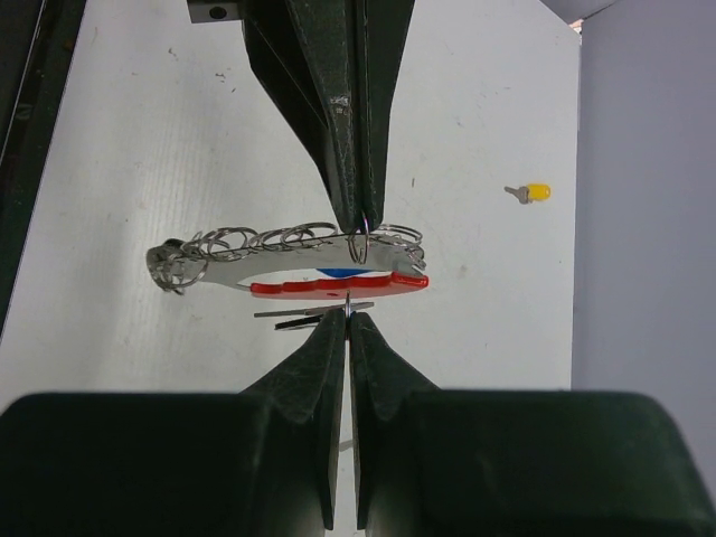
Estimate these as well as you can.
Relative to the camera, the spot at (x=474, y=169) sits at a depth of 0.586 m.
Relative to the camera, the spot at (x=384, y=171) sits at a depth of 0.141 m.
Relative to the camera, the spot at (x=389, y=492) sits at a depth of 0.055 m.
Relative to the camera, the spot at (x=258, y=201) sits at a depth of 0.406 m.
